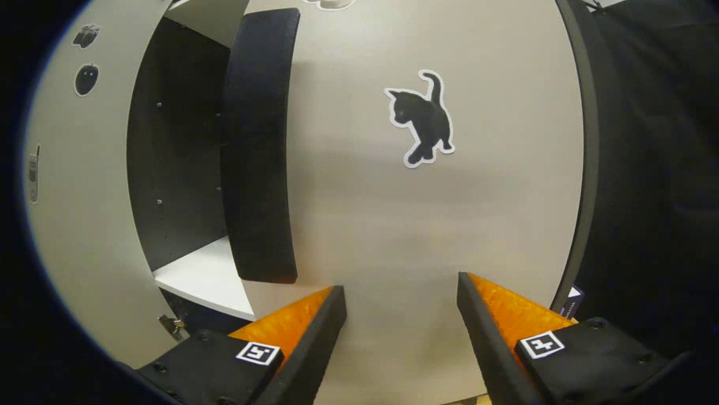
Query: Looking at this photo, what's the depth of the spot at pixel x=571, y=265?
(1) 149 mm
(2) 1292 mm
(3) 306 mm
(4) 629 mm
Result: 1
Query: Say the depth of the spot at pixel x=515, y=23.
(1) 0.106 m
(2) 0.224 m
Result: 1
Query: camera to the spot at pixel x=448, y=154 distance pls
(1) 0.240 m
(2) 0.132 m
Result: 2
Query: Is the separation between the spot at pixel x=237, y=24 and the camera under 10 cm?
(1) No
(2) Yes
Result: 1
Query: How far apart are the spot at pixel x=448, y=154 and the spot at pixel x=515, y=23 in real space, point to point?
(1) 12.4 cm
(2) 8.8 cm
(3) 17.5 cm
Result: 1
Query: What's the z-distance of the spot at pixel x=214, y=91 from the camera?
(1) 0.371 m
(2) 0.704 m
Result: 1
